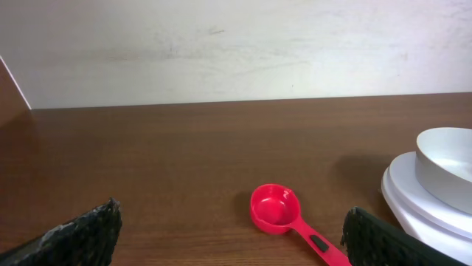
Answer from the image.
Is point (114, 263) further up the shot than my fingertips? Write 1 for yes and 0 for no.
0.
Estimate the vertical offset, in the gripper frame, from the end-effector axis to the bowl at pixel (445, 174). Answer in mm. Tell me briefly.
The gripper should go 70 mm down.
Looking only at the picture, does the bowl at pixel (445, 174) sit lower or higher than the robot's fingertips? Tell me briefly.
The bowl at pixel (445, 174) is higher in the picture.
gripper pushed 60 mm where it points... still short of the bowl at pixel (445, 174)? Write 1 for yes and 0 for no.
1
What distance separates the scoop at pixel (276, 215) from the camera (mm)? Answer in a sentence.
The distance between the lens and the scoop at pixel (276, 215) is 300 mm.
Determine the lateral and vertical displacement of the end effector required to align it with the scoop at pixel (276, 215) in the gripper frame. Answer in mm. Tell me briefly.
You'd move 51 mm right and 152 mm down.
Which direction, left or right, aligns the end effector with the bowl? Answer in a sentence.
Aligning the TCP with the bowl requires a shift to the right.
